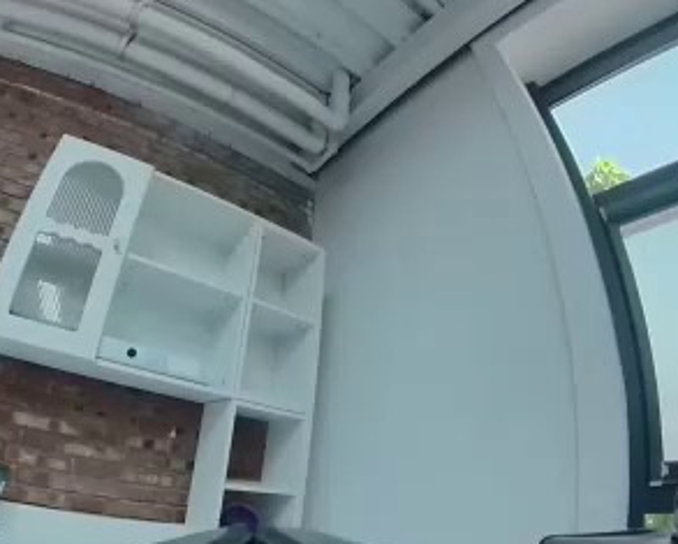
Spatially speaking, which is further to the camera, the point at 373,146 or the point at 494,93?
the point at 373,146

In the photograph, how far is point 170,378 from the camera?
83.3 centimetres

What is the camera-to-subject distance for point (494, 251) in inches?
44.08

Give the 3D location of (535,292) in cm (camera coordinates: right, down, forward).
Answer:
(55.2, 4.1, 97.0)

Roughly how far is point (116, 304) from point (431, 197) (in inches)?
48.18

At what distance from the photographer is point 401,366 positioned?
119.2cm

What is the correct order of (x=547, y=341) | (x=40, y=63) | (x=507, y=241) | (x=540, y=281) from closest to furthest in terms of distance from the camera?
(x=547, y=341) < (x=540, y=281) < (x=507, y=241) < (x=40, y=63)

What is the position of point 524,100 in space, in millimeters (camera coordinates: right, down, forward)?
(670, -619, 1224)

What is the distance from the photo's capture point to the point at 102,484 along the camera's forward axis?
814 millimetres

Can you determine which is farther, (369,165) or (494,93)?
(369,165)

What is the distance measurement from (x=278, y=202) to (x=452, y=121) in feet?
3.054

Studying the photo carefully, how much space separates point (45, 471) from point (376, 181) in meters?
1.788

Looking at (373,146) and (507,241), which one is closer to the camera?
(507,241)

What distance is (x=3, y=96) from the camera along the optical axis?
1.068 meters

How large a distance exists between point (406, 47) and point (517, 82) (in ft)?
2.087

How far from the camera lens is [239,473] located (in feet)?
3.652

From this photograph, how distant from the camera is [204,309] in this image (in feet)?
3.829

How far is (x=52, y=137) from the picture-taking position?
116.5cm

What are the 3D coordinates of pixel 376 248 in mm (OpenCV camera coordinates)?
(158, -100, 1543)

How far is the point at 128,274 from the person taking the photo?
967mm

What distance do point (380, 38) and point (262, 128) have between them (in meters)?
0.770

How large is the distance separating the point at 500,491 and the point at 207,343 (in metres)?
1.046

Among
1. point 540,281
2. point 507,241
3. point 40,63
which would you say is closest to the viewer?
point 540,281
